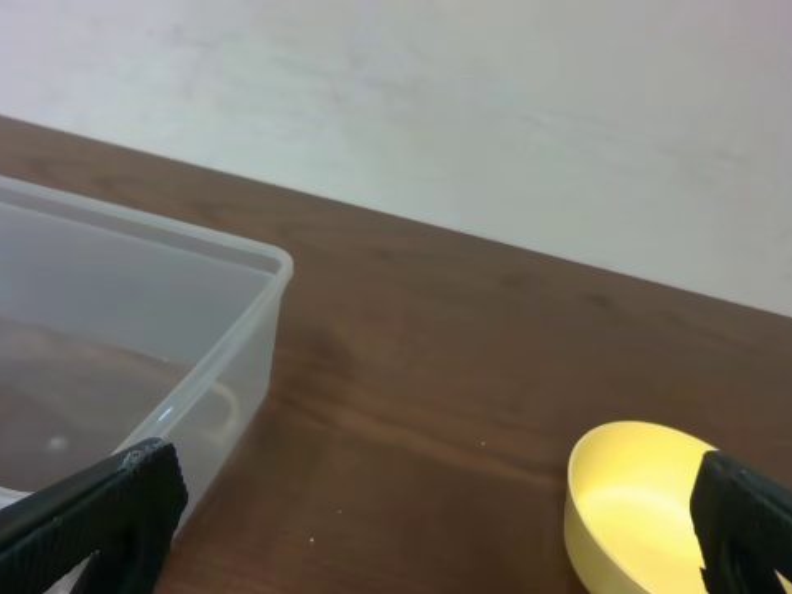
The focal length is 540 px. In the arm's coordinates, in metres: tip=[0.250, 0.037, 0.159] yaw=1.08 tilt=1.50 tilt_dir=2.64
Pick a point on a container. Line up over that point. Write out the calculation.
Container: at (94, 307)
Going straight down, the gripper lands: below the picture
Offset right in the picture ~ -0.200 m
Offset up in the picture ~ 0.223 m
Picture right, in the arm's axes = (cos(yaw), sin(yaw)) = (cos(1.08), sin(1.08)) = (0.471, 0.882)
Picture up, in the arm's axes = (-sin(yaw), cos(yaw)) = (-0.882, 0.471)
Move = offset right * picture right + offset up * picture up = -0.200 * (0.471, 0.882) + 0.223 * (-0.882, 0.471) = (-0.291, -0.071) m
Goal = tip + move = (0.250, 0.037) + (-0.291, -0.071) = (-0.041, -0.034) m
Length of the move = sqrt((-0.291)**2 + (-0.071)**2) = 0.300 m
Lined up already (within 0.02 m)? 0.300 >= 0.02, so no
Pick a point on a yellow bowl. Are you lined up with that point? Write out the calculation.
Yellow bowl: at (655, 542)
Going straight down, the gripper lands: below the picture
Offset right in the picture ~ 0.153 m
Offset up in the picture ~ 0.133 m
Picture right, in the arm's axes = (cos(yaw), sin(yaw)) = (cos(1.08), sin(1.08)) = (0.471, 0.882)
Picture up, in the arm's axes = (-sin(yaw), cos(yaw)) = (-0.882, 0.471)
Move = offset right * picture right + offset up * picture up = 0.153 * (0.471, 0.882) + 0.133 * (-0.882, 0.471) = (-0.045, 0.198) m
Goal = tip + move = (0.250, 0.037) + (-0.045, 0.198) = (0.205, 0.235) m
Length of the move = sqrt((-0.045)**2 + 0.198**2) = 0.203 m
Lined up (within 0.02 m)? 0.203 >= 0.02, so no
